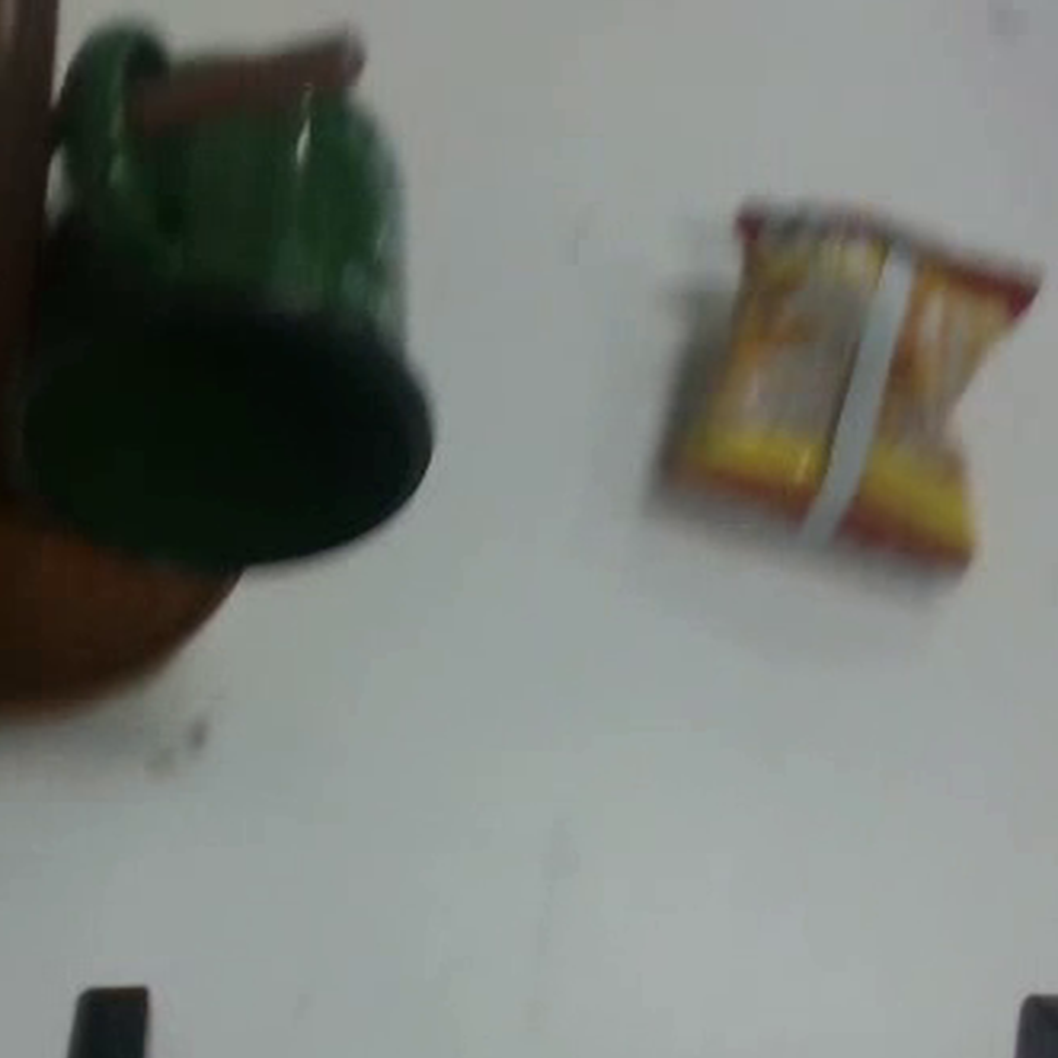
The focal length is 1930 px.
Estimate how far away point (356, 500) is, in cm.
42.4
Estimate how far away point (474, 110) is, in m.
0.578
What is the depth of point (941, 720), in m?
0.519
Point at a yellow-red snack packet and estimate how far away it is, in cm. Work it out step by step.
Pixel: (845, 381)
Edges: (807, 534), (894, 223)
Size in the image = √((894 − 807)² + (534 − 223)²) = 323 px
Physical size ≈ 9.1 cm
Depth = focal length × physical size ÷ size in the image = 1930 × 9.1 ÷ 323 = 54.4 cm
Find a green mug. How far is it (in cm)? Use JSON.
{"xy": [218, 350], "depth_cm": 41.1}
